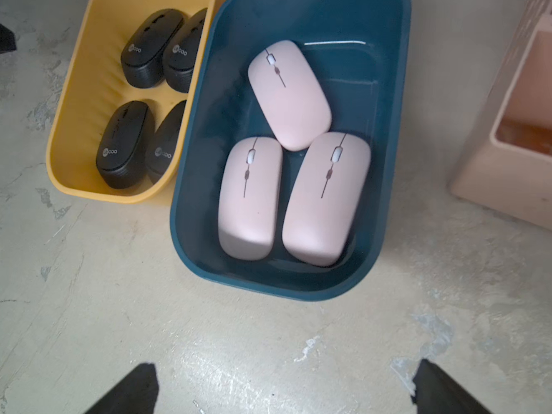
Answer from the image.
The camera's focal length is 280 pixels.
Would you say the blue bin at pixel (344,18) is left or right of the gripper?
Right.
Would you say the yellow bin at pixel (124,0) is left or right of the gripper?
Left.
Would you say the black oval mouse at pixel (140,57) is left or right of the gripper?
Left.
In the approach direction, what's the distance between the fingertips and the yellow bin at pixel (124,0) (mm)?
About 345 millimeters.
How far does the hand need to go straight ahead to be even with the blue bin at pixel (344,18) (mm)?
About 249 millimeters.
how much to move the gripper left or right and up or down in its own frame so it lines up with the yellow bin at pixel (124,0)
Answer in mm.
Left: 194 millimeters / up: 164 millimeters.
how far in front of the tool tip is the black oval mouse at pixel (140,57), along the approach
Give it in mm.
About 307 millimeters.
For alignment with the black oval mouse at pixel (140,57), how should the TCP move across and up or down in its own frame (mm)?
Left: 169 millimeters / up: 107 millimeters.
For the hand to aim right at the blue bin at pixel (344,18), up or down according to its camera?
Up.
